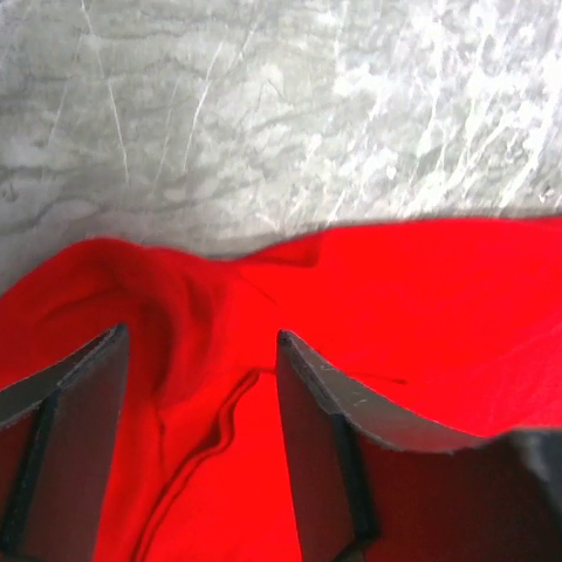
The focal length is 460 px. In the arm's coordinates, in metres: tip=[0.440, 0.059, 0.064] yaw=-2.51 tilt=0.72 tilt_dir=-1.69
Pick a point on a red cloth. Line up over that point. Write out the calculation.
Red cloth: at (464, 319)
Spot straight below the gripper: (157, 300)
Offset right in the image ~ 0.237 m
Offset up in the image ~ -0.071 m
Image right, in the arm's axes = (cos(yaw), sin(yaw)) = (cos(-2.51), sin(-2.51)) = (-0.807, -0.590)
Image up, in the arm's axes = (-sin(yaw), cos(yaw)) = (0.590, -0.807)
Move = offset right * image right + offset up * image up = 0.237 * (-0.807, -0.590) + (-0.071) * (0.590, -0.807) = (-0.233, -0.083) m
New position = tip + move = (0.440, 0.059) + (-0.233, -0.083) = (0.207, -0.024) m
Length of the move = sqrt((-0.233)**2 + (-0.083)**2) = 0.247 m
Already lined up (within 0.02 m)? 0.247 >= 0.02, so no
